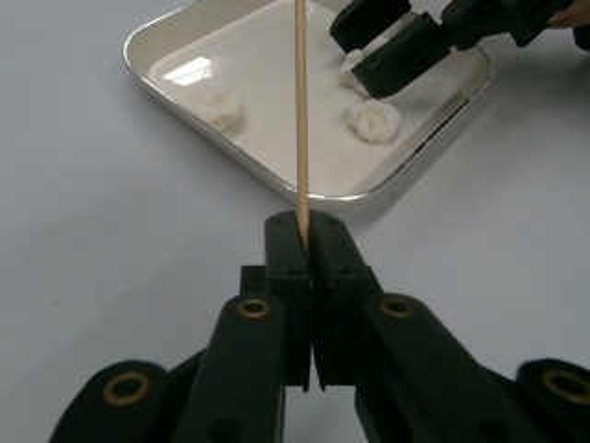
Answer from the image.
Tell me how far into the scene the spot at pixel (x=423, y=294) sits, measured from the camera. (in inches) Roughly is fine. 6 in
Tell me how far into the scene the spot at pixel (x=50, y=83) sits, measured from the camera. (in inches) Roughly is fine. 8 in
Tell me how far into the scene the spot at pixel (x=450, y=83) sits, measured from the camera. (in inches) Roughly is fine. 9 in
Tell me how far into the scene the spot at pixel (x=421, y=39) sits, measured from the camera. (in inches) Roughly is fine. 7 in
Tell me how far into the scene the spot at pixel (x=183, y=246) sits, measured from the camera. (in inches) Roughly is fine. 6 in
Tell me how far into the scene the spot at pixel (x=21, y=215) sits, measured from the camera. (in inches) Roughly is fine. 6 in
